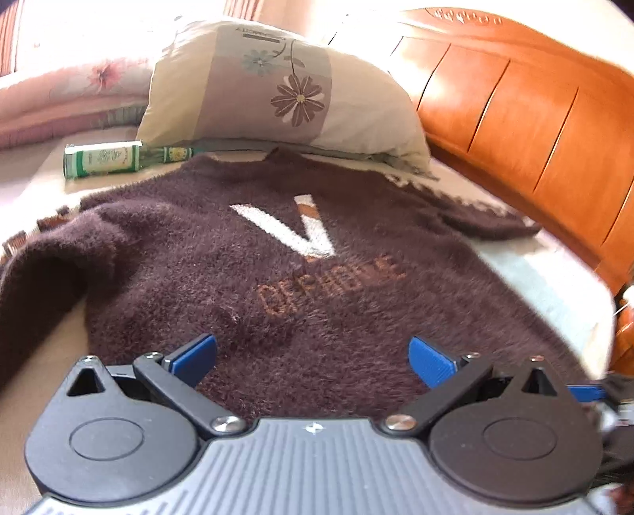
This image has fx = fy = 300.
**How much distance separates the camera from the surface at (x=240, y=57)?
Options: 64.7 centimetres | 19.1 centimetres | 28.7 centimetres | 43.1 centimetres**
43.1 centimetres

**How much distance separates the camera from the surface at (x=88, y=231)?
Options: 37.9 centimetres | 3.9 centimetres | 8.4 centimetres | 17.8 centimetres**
17.8 centimetres

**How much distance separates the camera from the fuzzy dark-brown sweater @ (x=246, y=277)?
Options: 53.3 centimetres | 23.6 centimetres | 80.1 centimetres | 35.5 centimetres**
23.6 centimetres

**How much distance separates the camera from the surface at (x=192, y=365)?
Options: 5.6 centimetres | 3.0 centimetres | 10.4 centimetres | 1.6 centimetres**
10.4 centimetres

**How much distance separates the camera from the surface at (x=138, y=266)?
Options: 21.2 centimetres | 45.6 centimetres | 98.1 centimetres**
21.2 centimetres

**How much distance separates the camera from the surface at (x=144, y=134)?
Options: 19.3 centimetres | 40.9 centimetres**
40.9 centimetres

